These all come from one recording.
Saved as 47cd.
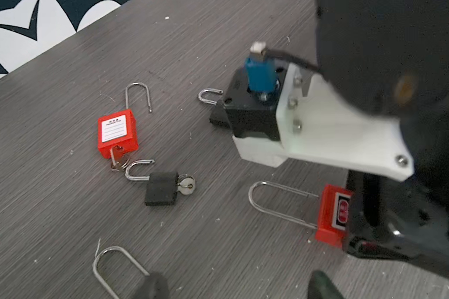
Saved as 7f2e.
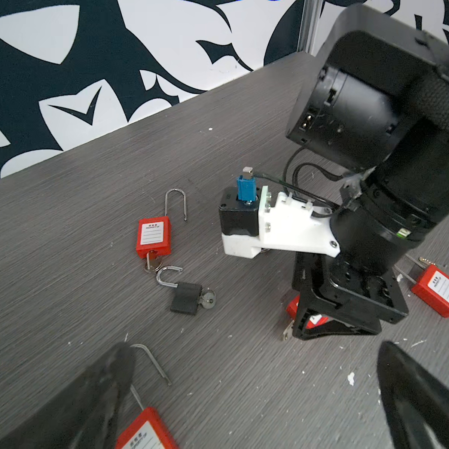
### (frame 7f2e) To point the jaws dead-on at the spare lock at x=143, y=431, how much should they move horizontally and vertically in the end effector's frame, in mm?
left 91 millimeters, down 163 millimeters

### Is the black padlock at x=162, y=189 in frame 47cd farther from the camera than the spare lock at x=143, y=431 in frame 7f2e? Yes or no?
yes

